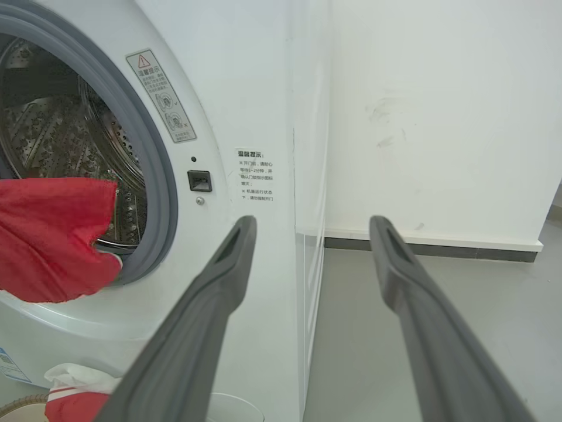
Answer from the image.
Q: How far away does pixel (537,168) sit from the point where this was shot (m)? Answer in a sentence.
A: The estimated depth of pixel (537,168) from the camera is 0.723 meters.
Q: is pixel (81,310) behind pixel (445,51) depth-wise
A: nope
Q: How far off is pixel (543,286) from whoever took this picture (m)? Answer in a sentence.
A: The distance from the camera to pixel (543,286) comes out to 0.763 meters.
